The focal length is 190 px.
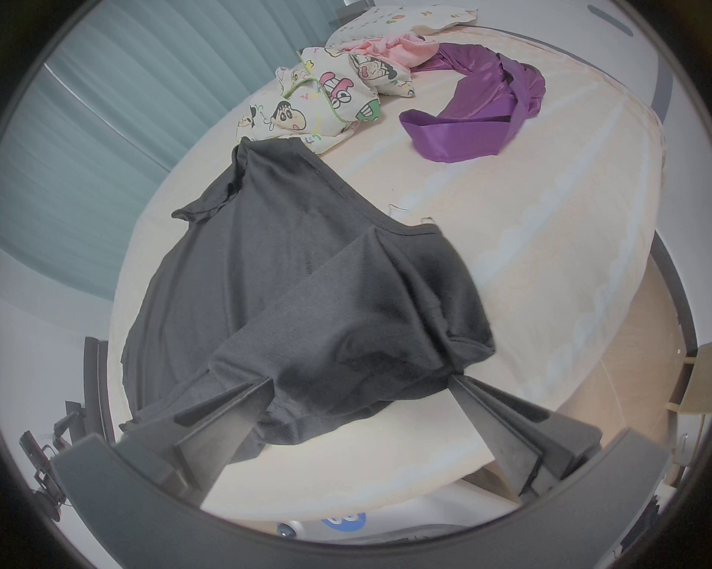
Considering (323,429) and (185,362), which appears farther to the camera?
(185,362)

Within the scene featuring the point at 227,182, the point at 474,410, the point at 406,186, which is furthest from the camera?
the point at 227,182

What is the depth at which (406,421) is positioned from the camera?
0.305 feet

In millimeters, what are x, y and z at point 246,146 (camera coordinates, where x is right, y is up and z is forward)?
(-158, 201, 217)

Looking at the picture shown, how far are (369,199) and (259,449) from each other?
0.684 feet

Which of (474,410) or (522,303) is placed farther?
(522,303)

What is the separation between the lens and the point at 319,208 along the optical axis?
158 millimetres

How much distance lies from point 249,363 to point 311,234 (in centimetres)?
10.7

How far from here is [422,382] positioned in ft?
0.310

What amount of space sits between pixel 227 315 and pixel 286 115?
22.6 cm

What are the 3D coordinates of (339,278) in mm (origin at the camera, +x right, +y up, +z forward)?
(-10, 4, 121)

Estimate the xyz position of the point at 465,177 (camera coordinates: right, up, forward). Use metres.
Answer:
(0.089, 0.087, 0.130)

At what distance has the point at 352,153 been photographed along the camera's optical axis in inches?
7.10

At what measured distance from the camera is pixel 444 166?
0.140 m

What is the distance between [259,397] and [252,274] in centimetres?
11.8

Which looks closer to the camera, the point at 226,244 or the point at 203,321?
the point at 203,321

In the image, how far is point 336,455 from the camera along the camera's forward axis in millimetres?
96

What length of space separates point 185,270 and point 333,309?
0.256 m

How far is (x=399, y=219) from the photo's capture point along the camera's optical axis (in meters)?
0.137

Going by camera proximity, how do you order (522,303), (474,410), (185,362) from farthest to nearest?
(185,362) → (522,303) → (474,410)

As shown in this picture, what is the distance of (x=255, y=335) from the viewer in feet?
0.398

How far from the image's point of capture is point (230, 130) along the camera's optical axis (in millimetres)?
436

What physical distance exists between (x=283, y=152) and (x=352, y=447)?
261 millimetres
